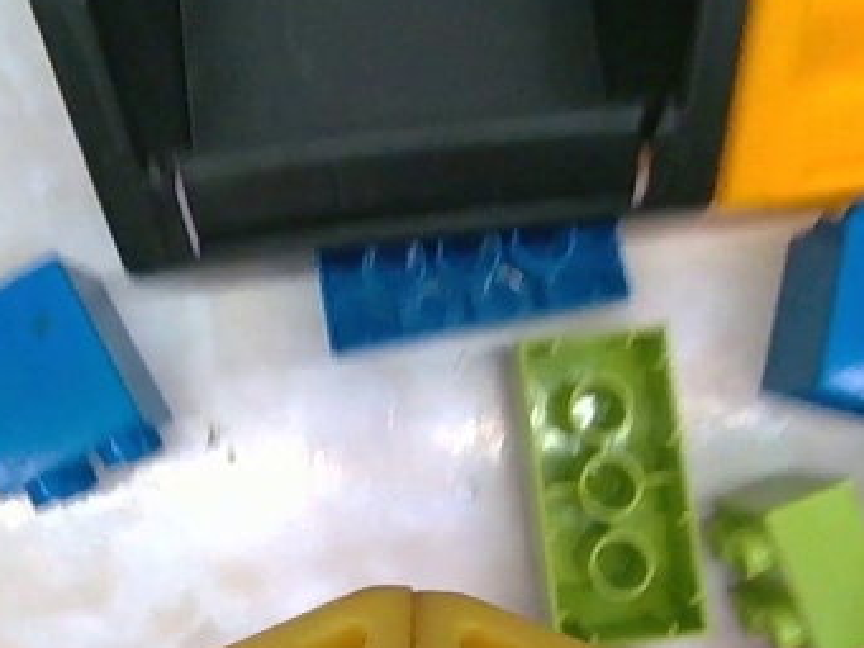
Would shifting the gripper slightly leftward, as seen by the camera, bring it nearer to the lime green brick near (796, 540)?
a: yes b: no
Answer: b
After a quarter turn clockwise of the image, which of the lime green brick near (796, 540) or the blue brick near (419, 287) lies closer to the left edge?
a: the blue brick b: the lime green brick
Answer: b
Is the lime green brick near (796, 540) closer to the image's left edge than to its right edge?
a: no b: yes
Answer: a
